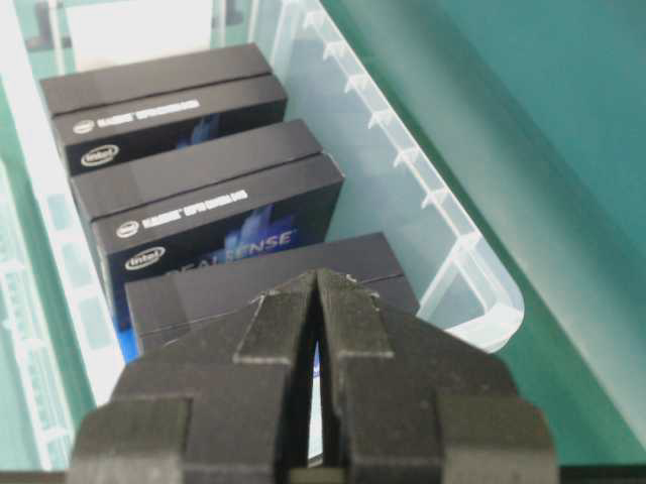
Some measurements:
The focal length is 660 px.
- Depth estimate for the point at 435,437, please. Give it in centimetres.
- Maybe 7.3 cm.
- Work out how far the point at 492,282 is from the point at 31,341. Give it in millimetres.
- They're about 282 mm apart.
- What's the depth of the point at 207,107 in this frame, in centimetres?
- Approximately 41.5 cm.
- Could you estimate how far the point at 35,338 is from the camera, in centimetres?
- Looks like 41.2 cm.
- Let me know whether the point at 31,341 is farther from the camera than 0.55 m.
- no
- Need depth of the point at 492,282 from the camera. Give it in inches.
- The point at 492,282 sits about 13.0 in away.
